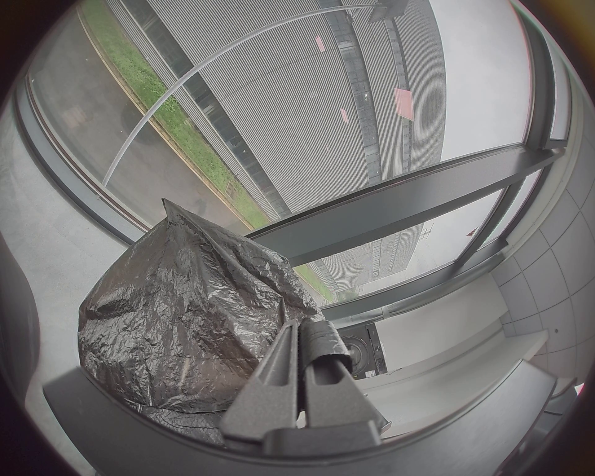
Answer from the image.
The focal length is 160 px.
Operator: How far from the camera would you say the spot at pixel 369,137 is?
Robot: 46.1 centimetres.
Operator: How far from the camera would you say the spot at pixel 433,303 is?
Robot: 164.1 centimetres.
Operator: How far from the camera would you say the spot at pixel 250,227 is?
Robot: 62.4 centimetres.
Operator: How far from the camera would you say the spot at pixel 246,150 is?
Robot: 39.2 centimetres.
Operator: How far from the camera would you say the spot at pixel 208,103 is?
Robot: 28.2 centimetres.
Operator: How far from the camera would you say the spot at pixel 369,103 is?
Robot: 45.1 centimetres.
